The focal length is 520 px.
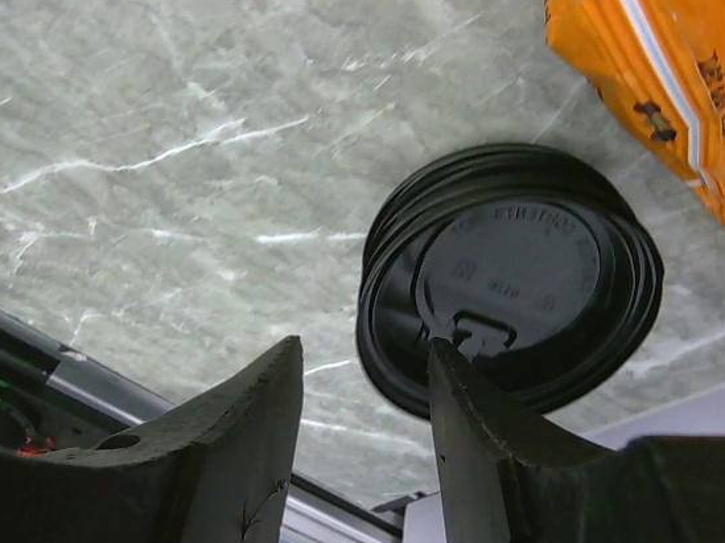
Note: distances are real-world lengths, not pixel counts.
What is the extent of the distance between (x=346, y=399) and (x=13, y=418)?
0.616ft

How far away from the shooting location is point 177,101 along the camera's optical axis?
6.84 inches

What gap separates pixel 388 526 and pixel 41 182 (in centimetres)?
33.2

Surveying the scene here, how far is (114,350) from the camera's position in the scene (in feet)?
0.894

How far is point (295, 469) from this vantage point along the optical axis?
0.331 m

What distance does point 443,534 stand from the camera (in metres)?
0.364

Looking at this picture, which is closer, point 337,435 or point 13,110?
point 13,110

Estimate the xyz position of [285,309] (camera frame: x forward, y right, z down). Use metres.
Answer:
(0.233, -0.034, 0.017)

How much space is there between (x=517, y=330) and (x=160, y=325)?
0.559ft

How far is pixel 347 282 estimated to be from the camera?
0.711 feet

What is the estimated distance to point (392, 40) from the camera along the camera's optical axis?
15.1cm

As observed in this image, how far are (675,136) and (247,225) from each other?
0.479ft

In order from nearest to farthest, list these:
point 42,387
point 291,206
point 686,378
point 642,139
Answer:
point 642,139 < point 291,206 < point 686,378 < point 42,387

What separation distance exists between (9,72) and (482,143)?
0.157m

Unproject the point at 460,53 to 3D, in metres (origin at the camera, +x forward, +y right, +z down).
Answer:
(0.150, 0.028, -0.063)

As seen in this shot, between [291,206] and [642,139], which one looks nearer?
[642,139]

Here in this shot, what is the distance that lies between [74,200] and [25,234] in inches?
1.43

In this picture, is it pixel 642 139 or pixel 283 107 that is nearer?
pixel 642 139

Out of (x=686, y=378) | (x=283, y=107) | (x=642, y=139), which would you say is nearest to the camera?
(x=642, y=139)

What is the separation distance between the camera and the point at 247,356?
0.260m

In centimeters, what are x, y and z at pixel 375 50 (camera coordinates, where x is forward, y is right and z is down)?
(15.4, 0.4, -6.5)

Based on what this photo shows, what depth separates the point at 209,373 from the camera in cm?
27.4

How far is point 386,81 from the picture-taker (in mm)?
159
